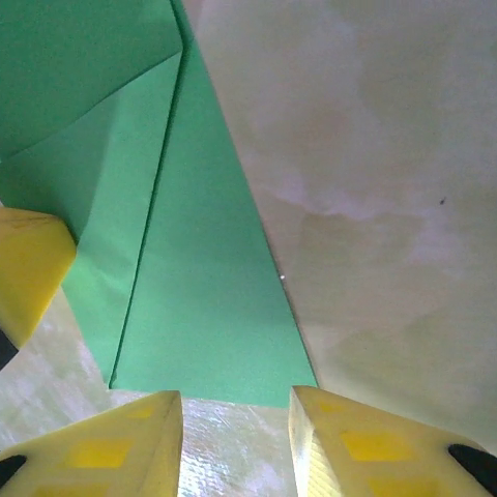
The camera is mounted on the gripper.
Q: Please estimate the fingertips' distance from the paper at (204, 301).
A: 3.4 centimetres
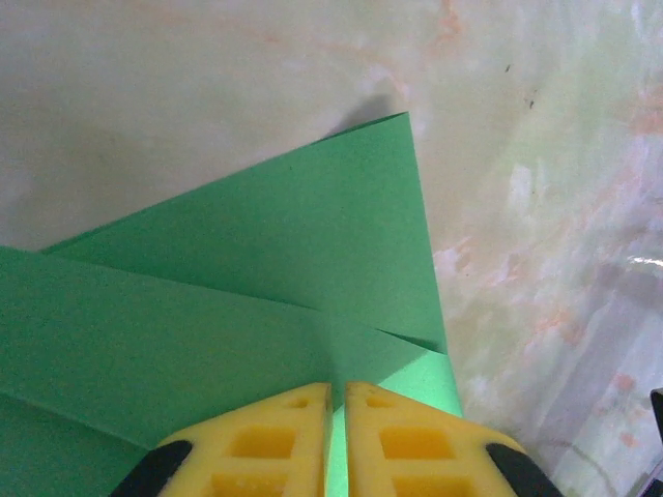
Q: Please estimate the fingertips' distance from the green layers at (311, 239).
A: 3.5 centimetres
